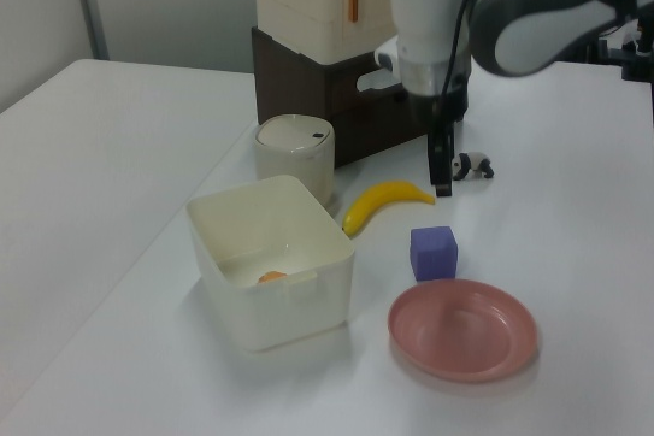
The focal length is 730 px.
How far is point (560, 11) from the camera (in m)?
0.740
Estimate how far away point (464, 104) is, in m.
0.943
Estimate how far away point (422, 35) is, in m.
0.852
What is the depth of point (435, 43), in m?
0.859
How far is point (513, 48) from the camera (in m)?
0.758
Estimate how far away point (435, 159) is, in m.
0.949
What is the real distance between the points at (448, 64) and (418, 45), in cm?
4.4
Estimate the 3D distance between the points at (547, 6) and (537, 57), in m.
0.051
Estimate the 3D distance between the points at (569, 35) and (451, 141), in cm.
24.4
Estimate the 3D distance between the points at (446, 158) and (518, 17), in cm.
23.5
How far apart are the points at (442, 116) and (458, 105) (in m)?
0.023
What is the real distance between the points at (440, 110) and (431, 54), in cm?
8.7
